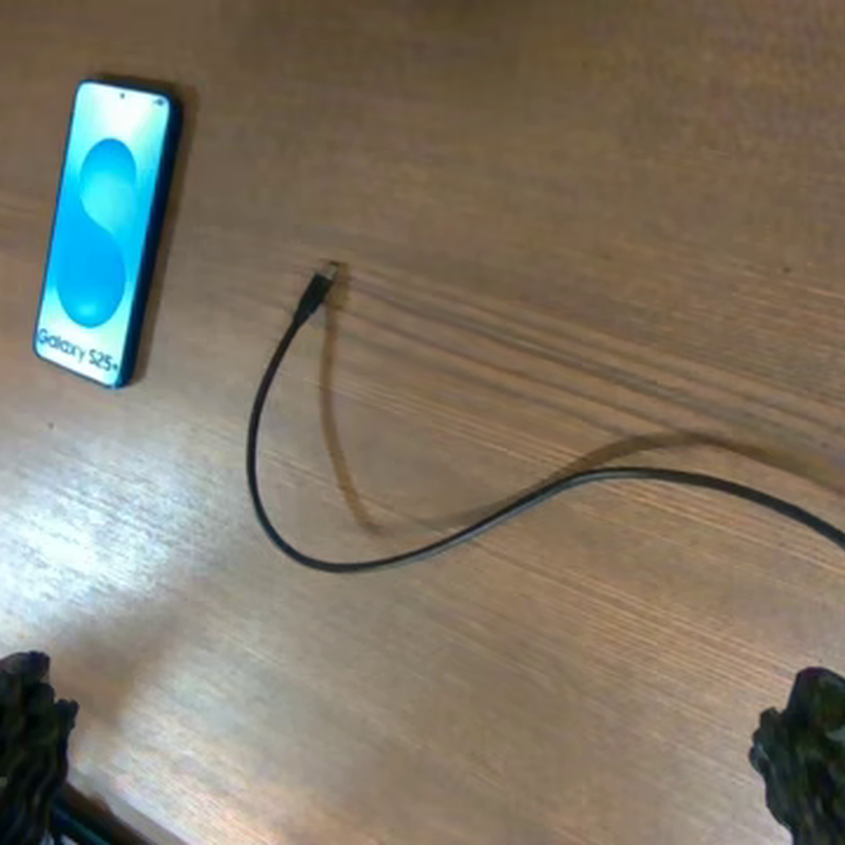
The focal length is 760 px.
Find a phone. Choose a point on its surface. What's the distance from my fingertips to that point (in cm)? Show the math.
Where the fingertips would meet: pixel (423, 699), depth: about 9.5 cm
Phone: pixel (127, 116), depth: about 40.7 cm
Forward = object depth - fingertip depth = 40.7 - 9.5 = 31.2 cm
Right of the fingertips: about -15.9 cm
Down from the fingertips: about -19.8 cm
Total distance = sqrt(forward^2 + right^2 + down^2) = sqrt(31.2^2 + (-15.9)^2 + (-19.8)^2) = 40.2 cm
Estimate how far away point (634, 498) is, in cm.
31.1
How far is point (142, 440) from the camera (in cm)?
42.3
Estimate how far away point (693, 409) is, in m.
0.299
